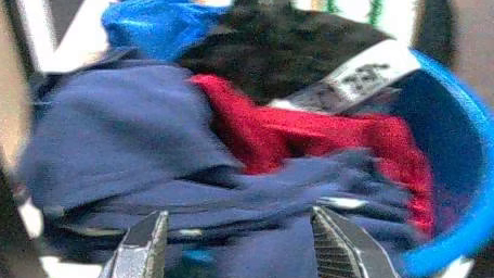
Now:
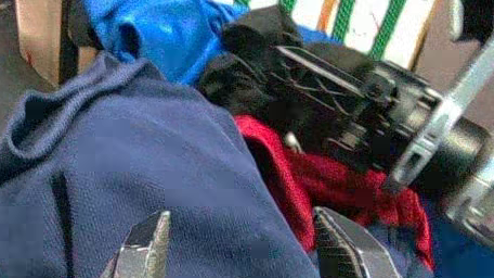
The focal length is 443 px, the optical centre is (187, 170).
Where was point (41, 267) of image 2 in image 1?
[42, 160]
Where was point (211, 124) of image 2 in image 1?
[164, 74]
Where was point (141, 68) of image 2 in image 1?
[129, 52]
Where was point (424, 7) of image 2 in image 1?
out of view
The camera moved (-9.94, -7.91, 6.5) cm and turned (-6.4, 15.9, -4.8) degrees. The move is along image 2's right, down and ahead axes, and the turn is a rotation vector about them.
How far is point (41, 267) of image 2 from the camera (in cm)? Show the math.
Same point in image 1: (42, 160)
Lens distortion: small
Corrected for the turn = (42, 160) rotated by (6.4, -15.9, 4.8) degrees = (-111, 85)
Disparity in y = 85 - 267 = -182 px
Pixels from centre = 85 - 170 = -85 px
Depth = (focal length * move down - pixels from centre * move ahead) / disparity = (443 * (-7.91) - (-85) * 6.5) / (-182) = (-3504.13 - (-552.5)) / (-182) = -2951.63 / (-182) = 16.2 cm
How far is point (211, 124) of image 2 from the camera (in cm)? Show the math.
Same point in image 1: (164, 74)
Lens distortion: small
Corrected for the turn = (164, 74) rotated by (6.4, -15.9, 4.8) degrees = (44, 6)
Disparity in x = 44 - 211 = -167 px
Pixels from centre = 44 - 187 = -143 px
Depth = (focal length * move right - pixels from centre * move ahead) / disparity = (443 * (-9.94) - (-143) * 6.5) / (-167) = (-4403.42 - (-929.5)) / (-167) = -3473.92 / (-167) = 20.8 cm
